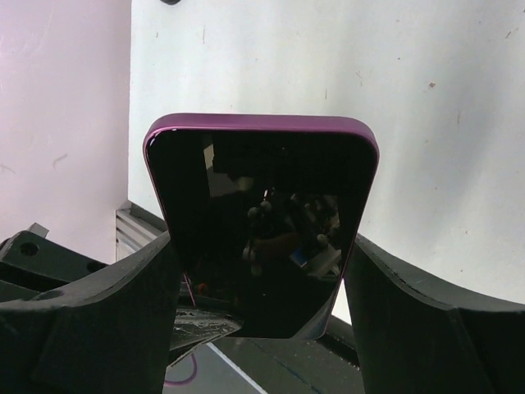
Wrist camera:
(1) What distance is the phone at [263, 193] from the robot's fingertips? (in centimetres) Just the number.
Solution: 4.5
